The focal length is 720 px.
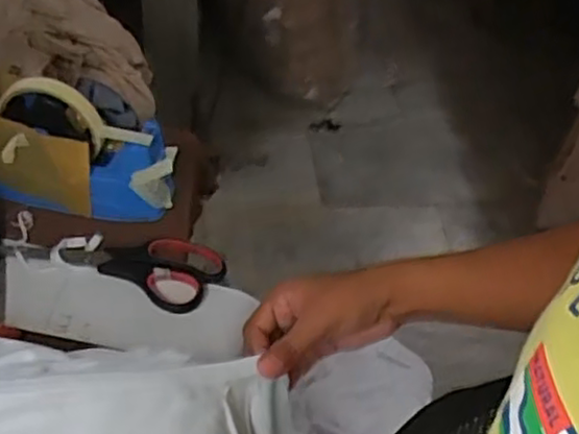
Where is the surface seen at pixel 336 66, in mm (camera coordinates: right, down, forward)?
(135, -433, 2071)

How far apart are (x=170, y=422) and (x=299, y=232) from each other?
132.6 centimetres

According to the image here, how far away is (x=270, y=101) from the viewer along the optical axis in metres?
2.045

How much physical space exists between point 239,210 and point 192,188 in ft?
3.640

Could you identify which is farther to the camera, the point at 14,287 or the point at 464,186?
the point at 464,186

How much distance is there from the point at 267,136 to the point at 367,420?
115.2 cm

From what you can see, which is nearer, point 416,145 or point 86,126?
point 86,126

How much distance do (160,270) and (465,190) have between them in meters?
1.373

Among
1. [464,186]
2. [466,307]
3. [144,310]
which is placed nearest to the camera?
[466,307]

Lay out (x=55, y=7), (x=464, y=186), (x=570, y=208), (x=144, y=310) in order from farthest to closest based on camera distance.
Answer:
(x=464, y=186), (x=570, y=208), (x=55, y=7), (x=144, y=310)

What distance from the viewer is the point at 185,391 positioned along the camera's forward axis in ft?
1.506

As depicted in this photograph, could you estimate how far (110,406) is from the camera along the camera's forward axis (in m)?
0.436

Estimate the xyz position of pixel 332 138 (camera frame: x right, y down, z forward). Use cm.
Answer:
(11.5, -21.2, 194.2)

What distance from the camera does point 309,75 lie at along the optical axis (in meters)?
2.035

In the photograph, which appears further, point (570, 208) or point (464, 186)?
point (464, 186)

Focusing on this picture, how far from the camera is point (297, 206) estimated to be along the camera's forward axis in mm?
1798

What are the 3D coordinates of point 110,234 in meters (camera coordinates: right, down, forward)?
(-0.157, 0.015, 0.633)

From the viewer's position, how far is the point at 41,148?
1.940 feet

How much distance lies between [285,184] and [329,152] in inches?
6.19

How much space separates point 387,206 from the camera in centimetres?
180.5

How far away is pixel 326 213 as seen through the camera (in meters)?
1.794

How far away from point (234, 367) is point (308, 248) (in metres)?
1.265

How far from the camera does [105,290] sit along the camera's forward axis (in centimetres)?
57.1
